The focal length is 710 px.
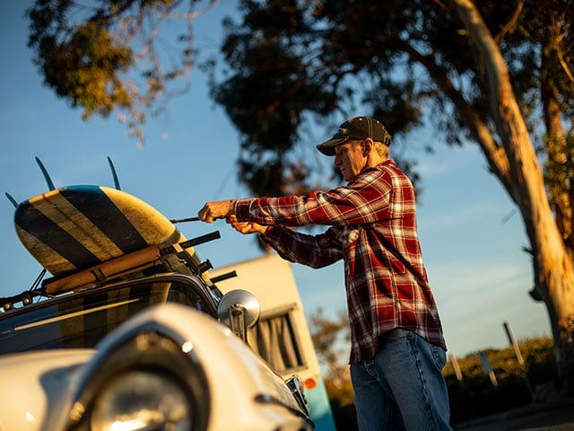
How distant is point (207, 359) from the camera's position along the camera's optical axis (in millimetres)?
1717

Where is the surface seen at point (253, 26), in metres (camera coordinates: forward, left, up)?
(16.58, 0.79, 4.41)

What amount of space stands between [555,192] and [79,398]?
12.0 metres

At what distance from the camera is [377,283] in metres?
3.02

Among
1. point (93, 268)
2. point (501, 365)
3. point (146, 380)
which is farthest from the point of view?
point (501, 365)

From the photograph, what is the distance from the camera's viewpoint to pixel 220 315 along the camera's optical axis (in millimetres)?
2824

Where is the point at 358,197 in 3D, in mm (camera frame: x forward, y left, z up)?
(3102, -312, 80)

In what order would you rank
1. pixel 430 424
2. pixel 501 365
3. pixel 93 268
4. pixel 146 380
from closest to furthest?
1. pixel 146 380
2. pixel 430 424
3. pixel 93 268
4. pixel 501 365

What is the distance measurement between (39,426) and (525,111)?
534 inches

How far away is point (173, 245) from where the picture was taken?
142 inches

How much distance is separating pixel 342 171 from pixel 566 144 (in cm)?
1005

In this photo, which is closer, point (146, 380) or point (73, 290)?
point (146, 380)

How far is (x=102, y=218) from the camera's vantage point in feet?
11.0

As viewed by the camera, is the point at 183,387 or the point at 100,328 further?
the point at 100,328

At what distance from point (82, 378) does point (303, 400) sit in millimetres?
1876

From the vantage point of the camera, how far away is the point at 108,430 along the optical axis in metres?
1.64

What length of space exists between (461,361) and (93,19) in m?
13.8

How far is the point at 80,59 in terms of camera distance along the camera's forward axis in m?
14.6

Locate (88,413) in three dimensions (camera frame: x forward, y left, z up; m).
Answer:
(1.65, 0.46, -0.46)

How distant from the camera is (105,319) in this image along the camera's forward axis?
3.09 m

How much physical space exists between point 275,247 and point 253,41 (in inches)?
541

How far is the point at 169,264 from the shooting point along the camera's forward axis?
369 cm
